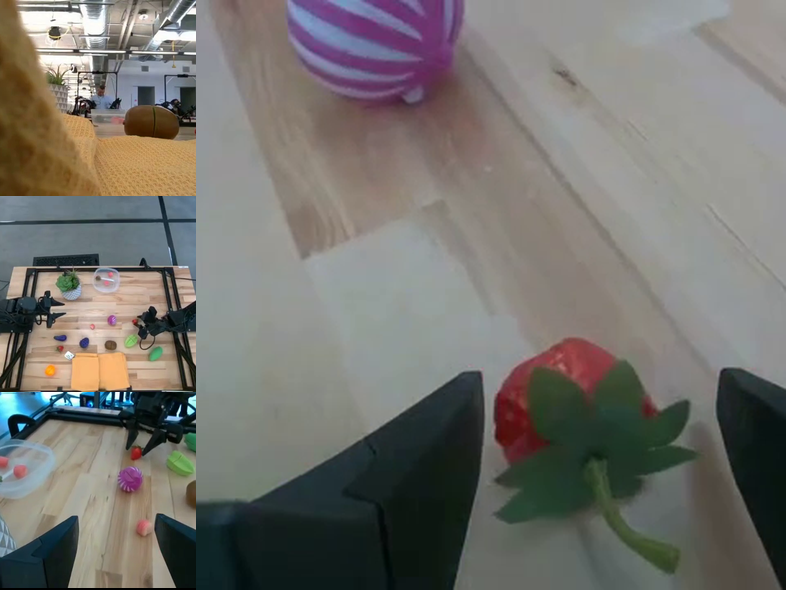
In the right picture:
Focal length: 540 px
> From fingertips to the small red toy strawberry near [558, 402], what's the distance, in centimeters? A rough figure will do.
1 centimeter
